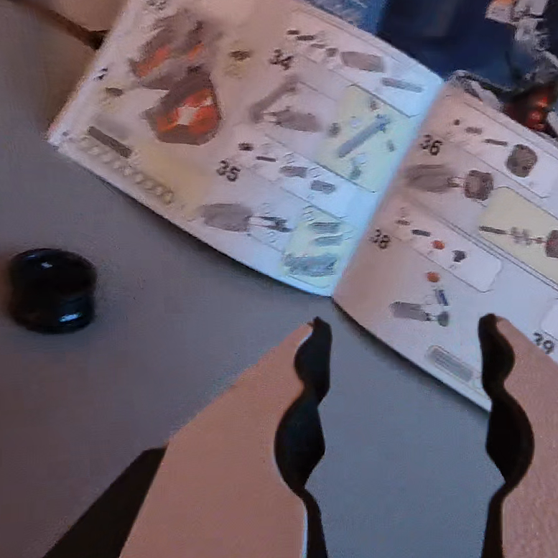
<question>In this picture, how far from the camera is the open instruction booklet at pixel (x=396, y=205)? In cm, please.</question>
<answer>approximately 30.0 cm</answer>
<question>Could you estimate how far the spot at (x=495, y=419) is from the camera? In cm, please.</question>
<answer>approximately 9.7 cm</answer>
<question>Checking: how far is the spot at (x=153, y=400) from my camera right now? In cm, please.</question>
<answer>approximately 24.4 cm</answer>
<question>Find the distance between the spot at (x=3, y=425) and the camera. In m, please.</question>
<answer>approximately 0.222 m</answer>
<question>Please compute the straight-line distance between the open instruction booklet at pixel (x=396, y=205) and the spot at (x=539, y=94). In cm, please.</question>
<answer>approximately 8.5 cm</answer>
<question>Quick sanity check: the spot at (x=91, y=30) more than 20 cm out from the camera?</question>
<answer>yep</answer>
